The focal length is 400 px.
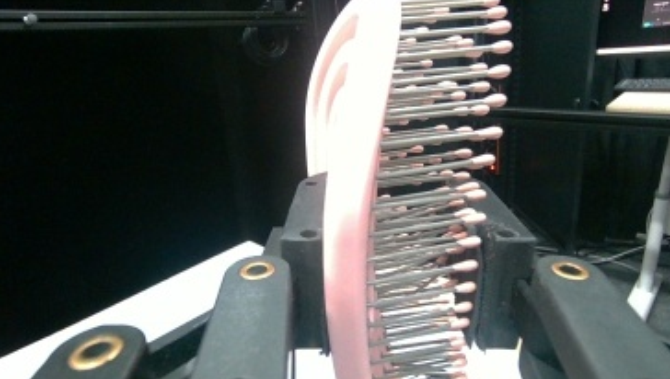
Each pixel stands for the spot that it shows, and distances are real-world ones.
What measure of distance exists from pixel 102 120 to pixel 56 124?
0.09 meters

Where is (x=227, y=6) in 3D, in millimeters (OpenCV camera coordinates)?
(-306, -524, 1144)

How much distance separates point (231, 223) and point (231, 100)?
0.39 m

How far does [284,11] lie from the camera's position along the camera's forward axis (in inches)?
49.06

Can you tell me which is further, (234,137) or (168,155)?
(234,137)

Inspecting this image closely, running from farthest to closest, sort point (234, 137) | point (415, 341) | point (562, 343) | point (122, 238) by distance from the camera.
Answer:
1. point (234, 137)
2. point (122, 238)
3. point (415, 341)
4. point (562, 343)

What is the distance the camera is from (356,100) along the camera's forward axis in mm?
63

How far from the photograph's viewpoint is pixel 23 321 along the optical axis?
0.98 m

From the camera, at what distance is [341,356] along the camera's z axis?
71 mm

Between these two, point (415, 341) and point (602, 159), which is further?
point (602, 159)

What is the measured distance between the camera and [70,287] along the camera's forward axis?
1036mm

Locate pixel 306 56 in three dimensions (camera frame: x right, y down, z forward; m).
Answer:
(-0.096, -0.458, 1.369)

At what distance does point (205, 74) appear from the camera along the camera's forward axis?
1.16 m

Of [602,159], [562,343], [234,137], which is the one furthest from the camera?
[602,159]

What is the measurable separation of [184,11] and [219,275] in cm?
80.8

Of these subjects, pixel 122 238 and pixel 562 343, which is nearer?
pixel 562 343

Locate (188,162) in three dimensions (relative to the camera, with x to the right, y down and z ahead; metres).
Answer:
(-0.422, -0.078, 1.179)

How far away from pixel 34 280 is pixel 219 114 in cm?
61.7

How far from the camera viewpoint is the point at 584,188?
1.49 meters

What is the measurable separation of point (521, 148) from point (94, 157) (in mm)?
1591

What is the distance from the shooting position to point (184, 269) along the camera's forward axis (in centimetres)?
123.6

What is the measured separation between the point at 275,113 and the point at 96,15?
564mm

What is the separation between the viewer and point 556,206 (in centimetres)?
152.8
